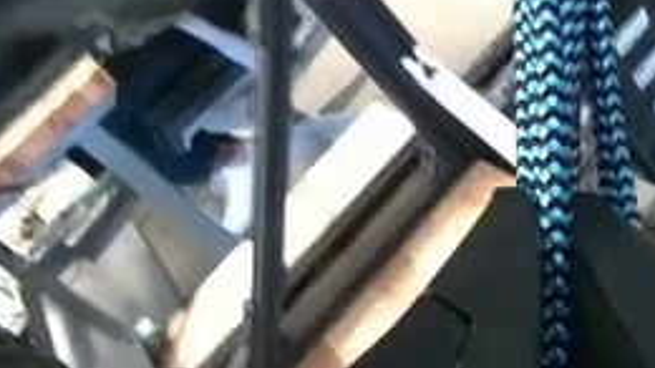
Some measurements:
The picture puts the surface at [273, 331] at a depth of 0.63 metres.
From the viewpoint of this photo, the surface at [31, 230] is 2.96 metres away.
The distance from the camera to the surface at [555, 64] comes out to 0.09 metres.
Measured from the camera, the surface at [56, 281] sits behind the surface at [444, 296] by 2.58 metres.
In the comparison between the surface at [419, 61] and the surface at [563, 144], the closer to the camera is the surface at [563, 144].
